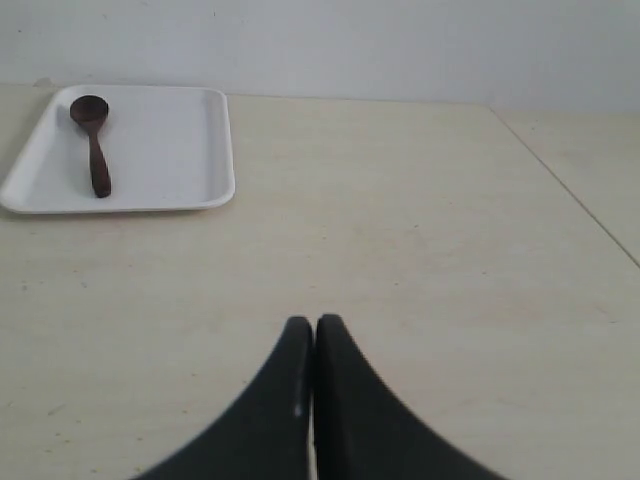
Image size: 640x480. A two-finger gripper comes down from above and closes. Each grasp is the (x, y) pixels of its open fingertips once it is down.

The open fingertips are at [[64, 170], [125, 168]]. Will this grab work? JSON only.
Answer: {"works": false, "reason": "off_balance"}

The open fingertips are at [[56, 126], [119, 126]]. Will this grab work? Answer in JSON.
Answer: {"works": true}

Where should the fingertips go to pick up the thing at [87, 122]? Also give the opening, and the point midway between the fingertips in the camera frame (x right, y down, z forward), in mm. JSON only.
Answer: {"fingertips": [[78, 146], [111, 144]], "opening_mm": 31, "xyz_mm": [-228, -75, 506]}

